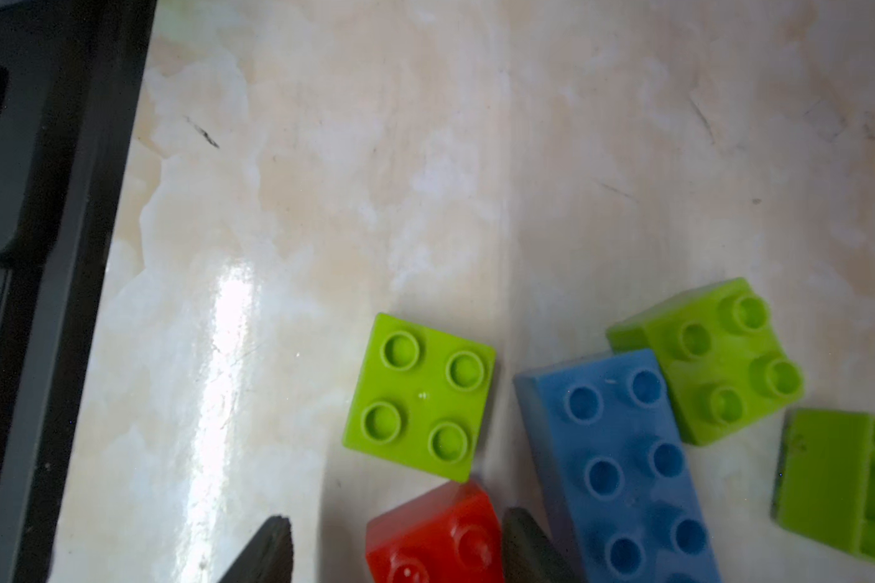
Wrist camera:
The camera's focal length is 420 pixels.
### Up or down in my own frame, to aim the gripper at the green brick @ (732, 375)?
up

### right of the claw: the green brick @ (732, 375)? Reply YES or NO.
YES

